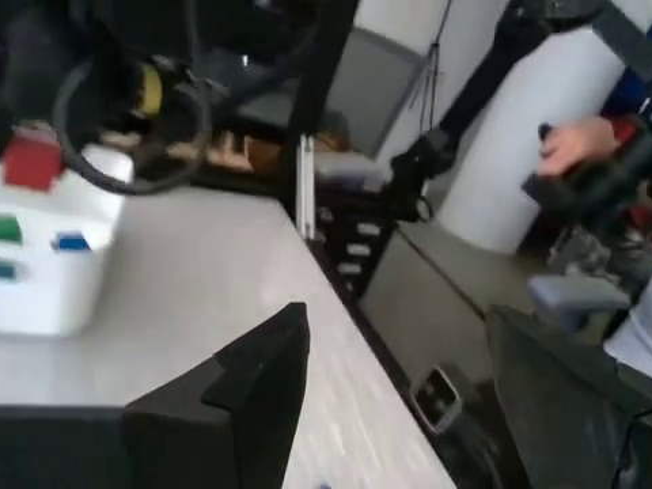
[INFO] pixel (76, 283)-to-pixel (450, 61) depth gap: 275.0 cm
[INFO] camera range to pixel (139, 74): 25.9 cm
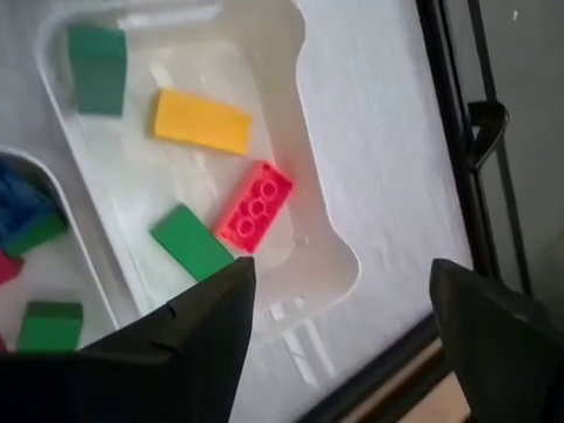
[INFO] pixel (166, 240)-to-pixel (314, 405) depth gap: 9.7 cm
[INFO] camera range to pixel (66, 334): 23.1 cm
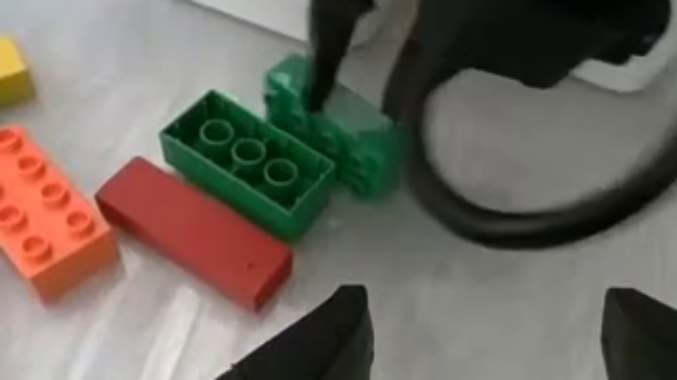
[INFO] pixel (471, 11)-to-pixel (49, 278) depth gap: 8.4 cm
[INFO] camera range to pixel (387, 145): 27.5 cm
